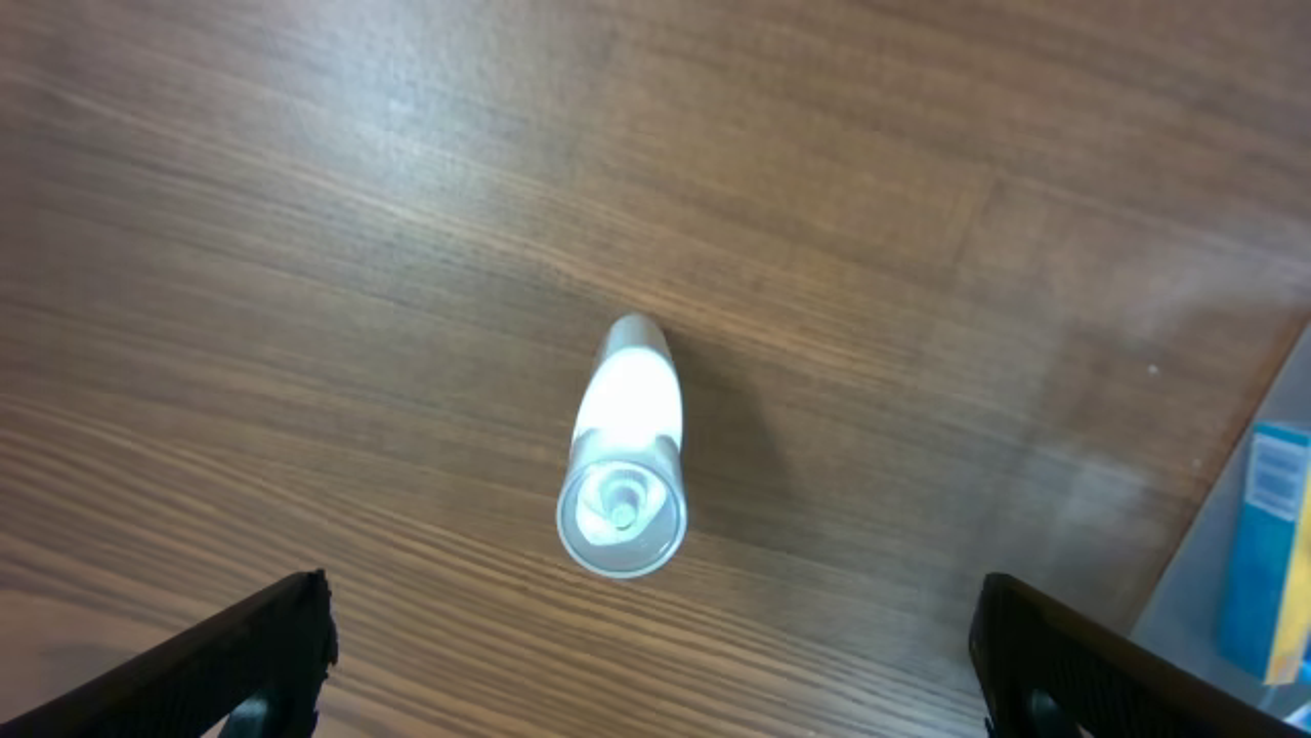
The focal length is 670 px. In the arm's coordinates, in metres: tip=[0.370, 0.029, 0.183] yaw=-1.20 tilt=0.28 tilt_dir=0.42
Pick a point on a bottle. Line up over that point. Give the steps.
Bottle: pixel (621, 511)
Going straight down, the gripper lands at: (656, 467)
Error right in the picture ~ -0.008 m
Error up in the picture ~ -0.011 m
Picture right, in the arm's axes = (cos(yaw), sin(yaw)) = (cos(-1.20), sin(-1.20)) = (0.362, -0.932)
Picture up, in the arm's axes = (-sin(yaw), cos(yaw)) = (0.932, 0.362)
Move = error right * picture right + error up * picture up = -0.008 * (0.362, -0.932) + (-0.011) * (0.932, 0.362) = (-0.013, 0.003) m
Goal = tip + move = (0.370, 0.029) + (-0.013, 0.003) = (0.357, 0.032) m
Length of the move = sqrt((-0.013)**2 + 0.003**2) = 0.013 m
Lined up before moving (within 0.02 m)? 0.013 < 0.02, so yes
